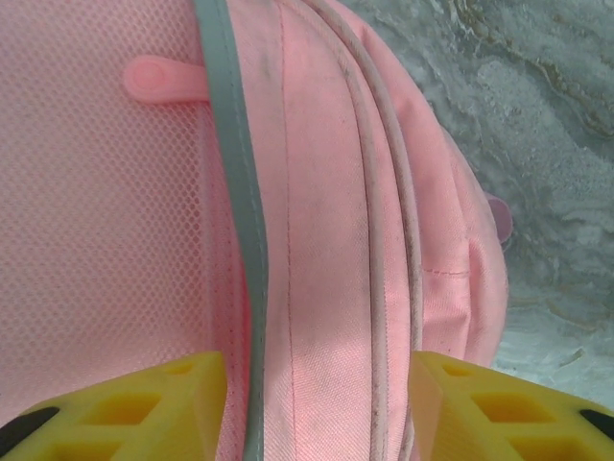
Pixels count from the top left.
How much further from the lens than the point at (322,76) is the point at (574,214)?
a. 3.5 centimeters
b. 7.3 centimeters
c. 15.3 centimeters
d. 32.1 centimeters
c
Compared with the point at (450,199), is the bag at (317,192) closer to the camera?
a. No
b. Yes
b
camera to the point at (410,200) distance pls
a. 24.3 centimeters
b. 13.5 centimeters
b
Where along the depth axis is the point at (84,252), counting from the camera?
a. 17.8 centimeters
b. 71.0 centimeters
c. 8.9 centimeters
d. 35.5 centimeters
c
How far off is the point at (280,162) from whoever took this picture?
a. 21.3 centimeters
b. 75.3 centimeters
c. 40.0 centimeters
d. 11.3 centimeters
d
